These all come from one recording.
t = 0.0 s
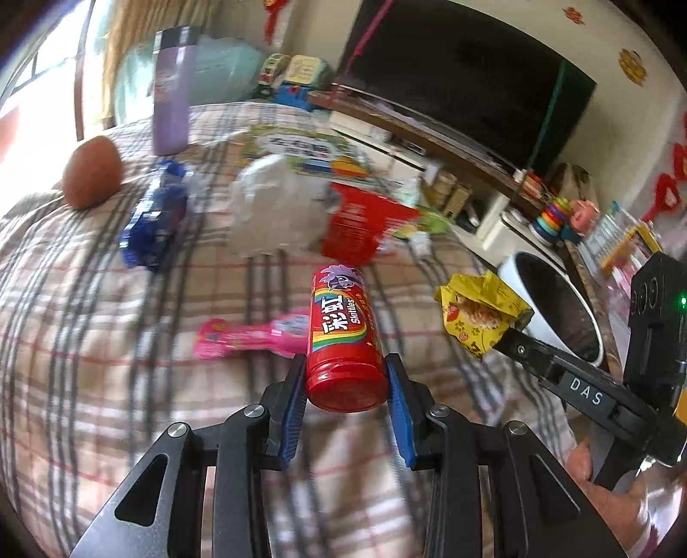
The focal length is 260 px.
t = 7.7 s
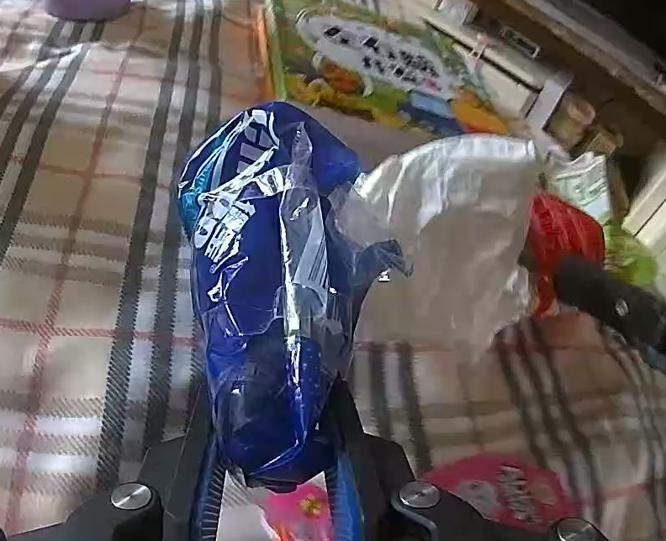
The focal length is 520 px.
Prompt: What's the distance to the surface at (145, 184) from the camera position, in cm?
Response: It's 22.1 centimetres away.

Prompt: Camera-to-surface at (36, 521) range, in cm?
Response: About 12.2 centimetres from the camera.

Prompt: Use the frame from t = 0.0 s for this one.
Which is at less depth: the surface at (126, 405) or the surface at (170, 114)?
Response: It's the surface at (126, 405).

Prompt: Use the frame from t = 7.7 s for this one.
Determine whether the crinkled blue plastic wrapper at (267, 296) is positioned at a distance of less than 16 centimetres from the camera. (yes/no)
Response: yes

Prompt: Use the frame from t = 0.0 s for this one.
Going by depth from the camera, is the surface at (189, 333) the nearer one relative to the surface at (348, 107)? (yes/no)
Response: yes

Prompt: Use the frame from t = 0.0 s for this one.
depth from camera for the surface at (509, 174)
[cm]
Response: The camera is 105.8 centimetres from the surface at (509, 174).

